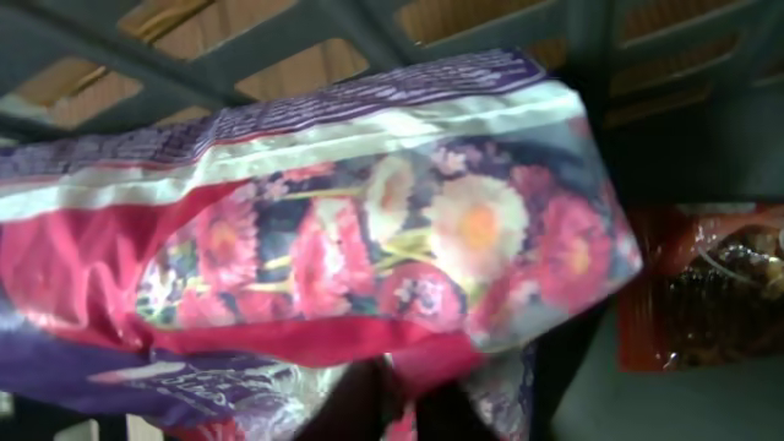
Could you work out how far sideways the hand needs to shift to line up with the orange-red packet @ (704,294)? [inches] Format: JSON Use signs: + is right. -> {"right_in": 3}
In the image, to point at the flowery packet @ (404,233), up or down for the end effector? Format: JSON -> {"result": "up"}
